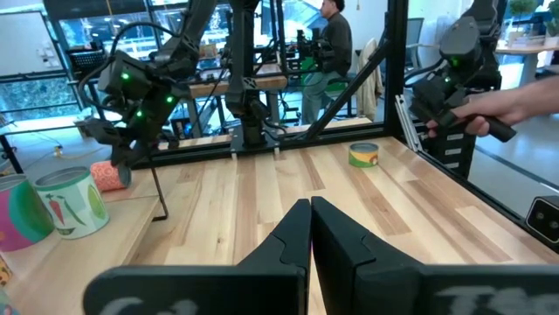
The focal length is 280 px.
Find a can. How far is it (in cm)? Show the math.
Location: (66, 188)
Edge pixels: (58, 170), (88, 235)
Span in pixels = √((88 - 58)² + (235 - 170)²) = 72 px
Actual span ≈ 9.8 cm
Depth = focal length × actual span / span in pixels = 280 × 9.8 / 72 = 38.1 cm
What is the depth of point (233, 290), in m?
0.036
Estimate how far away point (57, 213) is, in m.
0.363
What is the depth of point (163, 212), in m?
0.501
